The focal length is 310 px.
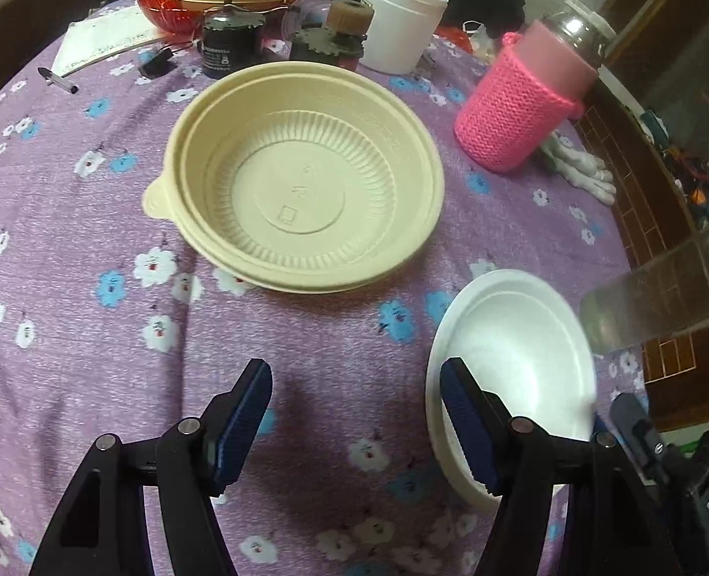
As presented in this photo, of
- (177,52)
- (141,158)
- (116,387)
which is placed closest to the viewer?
(116,387)

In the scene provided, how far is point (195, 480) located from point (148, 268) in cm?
12.7

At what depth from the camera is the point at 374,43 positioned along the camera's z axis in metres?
0.242

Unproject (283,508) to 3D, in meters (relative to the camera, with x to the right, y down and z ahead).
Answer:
(-0.034, 0.107, 0.121)

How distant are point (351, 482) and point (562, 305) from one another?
0.530 feet

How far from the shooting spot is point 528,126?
0.199 metres

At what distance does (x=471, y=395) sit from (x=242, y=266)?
92 millimetres

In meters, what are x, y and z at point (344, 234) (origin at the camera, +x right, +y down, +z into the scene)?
(-0.006, -0.031, 0.180)

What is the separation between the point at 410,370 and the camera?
163 mm

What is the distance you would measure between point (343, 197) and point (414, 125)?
6.4 centimetres

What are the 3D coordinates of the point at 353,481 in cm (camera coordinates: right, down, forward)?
(-0.1, 9.8, 13.5)

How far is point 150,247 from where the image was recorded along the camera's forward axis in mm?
145

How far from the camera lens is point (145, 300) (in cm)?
13.6

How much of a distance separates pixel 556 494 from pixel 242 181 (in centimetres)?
31.3

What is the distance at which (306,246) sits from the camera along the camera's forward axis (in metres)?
0.172

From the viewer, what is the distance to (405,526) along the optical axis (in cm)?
13.1

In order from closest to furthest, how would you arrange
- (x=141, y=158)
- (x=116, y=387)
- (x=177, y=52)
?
(x=116, y=387) → (x=141, y=158) → (x=177, y=52)

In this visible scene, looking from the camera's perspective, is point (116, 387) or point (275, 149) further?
point (275, 149)

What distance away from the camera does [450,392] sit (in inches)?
3.92

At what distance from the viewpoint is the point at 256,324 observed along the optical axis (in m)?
0.151

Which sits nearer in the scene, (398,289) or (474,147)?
(398,289)

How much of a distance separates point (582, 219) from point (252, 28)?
382 mm
